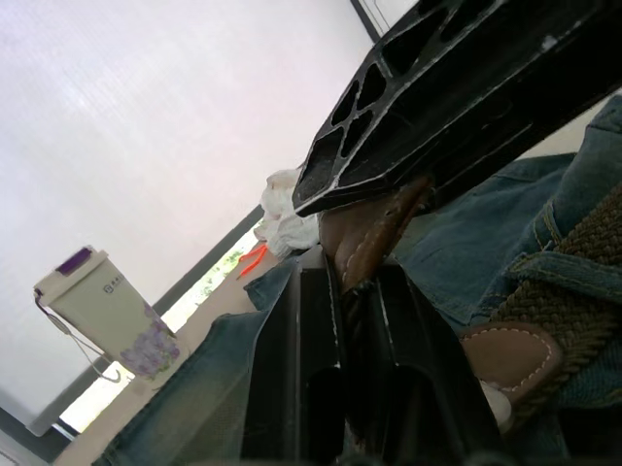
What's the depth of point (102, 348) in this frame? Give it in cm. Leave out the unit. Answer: 42.6
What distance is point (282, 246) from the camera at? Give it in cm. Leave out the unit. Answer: 51.8
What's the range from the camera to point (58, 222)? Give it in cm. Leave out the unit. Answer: 71.4
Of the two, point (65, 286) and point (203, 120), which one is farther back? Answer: point (203, 120)
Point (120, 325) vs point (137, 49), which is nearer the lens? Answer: point (120, 325)
